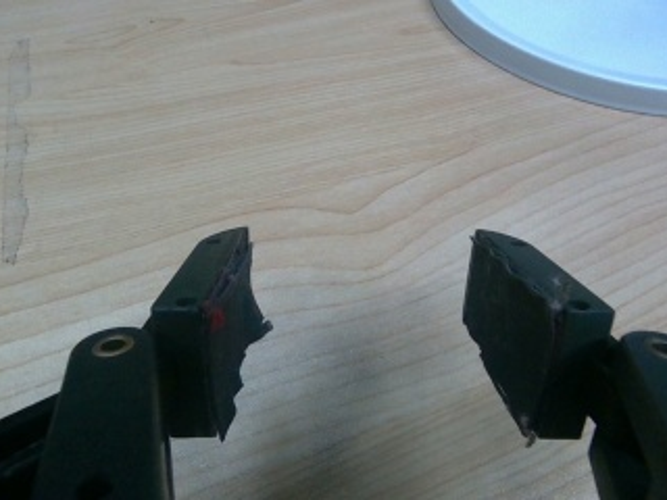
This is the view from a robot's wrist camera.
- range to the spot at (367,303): 14.6 cm
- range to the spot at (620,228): 16.5 cm
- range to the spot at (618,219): 16.7 cm
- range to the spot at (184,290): 7.6 cm
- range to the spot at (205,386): 7.4 cm
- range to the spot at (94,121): 19.4 cm
